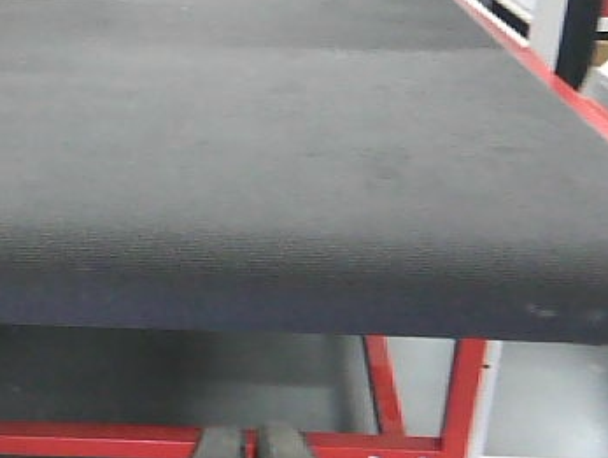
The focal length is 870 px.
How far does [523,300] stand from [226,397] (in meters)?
0.902

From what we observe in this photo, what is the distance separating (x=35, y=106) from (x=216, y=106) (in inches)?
11.32

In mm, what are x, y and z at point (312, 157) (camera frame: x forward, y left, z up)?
(664, -6, 54)

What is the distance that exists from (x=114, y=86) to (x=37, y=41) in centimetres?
23.9

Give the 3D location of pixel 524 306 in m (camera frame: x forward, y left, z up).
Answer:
(0.626, -0.156, -0.055)

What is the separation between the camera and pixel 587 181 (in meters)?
0.731

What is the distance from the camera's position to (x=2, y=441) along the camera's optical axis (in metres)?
1.354

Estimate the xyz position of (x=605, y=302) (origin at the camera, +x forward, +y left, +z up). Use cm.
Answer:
(62.5, -21.1, -5.2)

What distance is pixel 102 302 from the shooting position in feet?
2.003

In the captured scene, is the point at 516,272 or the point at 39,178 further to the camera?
the point at 39,178

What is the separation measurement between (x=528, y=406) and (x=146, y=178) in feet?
4.211

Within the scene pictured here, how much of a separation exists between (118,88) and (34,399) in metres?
0.945

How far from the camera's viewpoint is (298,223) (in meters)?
0.610

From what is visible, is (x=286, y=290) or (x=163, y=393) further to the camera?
(x=163, y=393)

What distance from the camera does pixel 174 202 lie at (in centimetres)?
66.1

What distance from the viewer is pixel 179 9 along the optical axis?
3.112ft

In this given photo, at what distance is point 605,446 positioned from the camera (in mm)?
1665

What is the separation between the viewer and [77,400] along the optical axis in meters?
1.667

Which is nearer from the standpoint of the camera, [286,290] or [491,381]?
[286,290]

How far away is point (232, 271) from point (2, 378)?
1314 millimetres

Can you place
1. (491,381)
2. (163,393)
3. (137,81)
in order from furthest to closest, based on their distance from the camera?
(163,393)
(491,381)
(137,81)

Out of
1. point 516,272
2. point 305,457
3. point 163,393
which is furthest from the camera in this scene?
point 163,393

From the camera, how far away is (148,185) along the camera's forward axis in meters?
0.687
